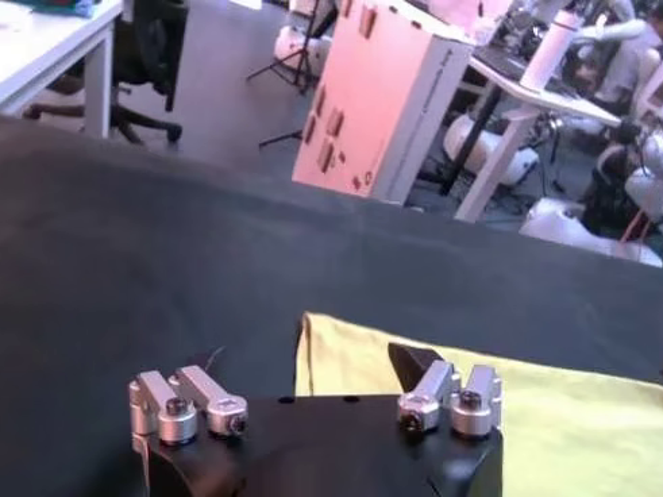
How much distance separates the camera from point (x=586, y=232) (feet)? 6.6
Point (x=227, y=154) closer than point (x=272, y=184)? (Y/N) N
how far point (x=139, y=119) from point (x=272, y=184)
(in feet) 5.4
